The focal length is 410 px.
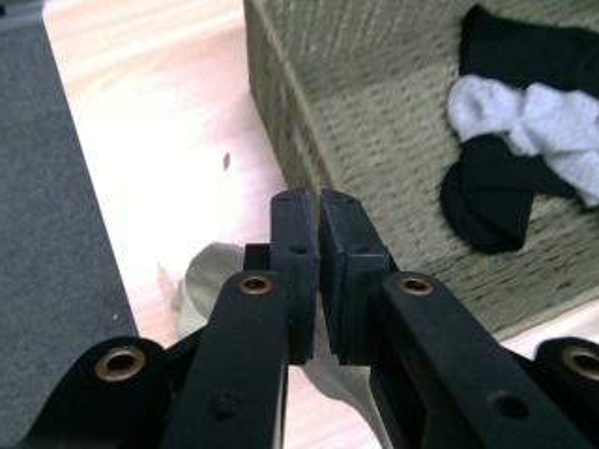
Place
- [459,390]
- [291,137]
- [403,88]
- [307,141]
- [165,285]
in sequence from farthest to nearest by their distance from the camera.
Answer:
[403,88], [165,285], [291,137], [307,141], [459,390]

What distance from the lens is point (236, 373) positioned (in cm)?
5.6

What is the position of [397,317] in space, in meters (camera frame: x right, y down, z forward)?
(0.017, 0.016, 0.070)

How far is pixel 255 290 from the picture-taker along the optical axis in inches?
2.92

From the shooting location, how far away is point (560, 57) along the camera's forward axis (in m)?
0.39

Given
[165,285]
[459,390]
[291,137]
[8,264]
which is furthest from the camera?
[8,264]

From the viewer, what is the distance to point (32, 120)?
1.01m

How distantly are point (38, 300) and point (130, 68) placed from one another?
30.32 inches

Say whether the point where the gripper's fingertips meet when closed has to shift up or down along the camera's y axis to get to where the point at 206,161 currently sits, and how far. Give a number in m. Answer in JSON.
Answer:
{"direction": "up", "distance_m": 0.056}

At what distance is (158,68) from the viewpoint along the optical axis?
366 millimetres

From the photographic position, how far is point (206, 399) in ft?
0.17

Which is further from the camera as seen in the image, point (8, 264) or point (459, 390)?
point (8, 264)

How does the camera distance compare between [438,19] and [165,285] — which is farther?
[438,19]

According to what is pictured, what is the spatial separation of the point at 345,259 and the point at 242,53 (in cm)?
34.3

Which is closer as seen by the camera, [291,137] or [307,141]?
[307,141]

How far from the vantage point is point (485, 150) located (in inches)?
13.77

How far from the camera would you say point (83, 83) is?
0.36 m

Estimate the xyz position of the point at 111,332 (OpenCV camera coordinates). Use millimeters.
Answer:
(-427, 244, 901)

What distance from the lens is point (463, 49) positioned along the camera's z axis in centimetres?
38.5

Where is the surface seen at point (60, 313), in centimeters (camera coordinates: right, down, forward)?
(-54.5, 20.3, 90.3)

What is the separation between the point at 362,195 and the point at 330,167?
0.377ft

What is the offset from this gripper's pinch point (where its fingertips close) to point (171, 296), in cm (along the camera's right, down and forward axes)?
(-10.7, 5.5, 20.4)

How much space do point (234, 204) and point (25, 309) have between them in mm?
828

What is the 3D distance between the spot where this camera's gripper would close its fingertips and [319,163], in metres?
0.14

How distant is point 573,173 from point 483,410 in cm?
36.7

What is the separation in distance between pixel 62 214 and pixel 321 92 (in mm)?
844

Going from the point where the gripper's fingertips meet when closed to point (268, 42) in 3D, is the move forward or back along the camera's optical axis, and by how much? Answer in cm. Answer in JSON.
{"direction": "forward", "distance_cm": 15.0}
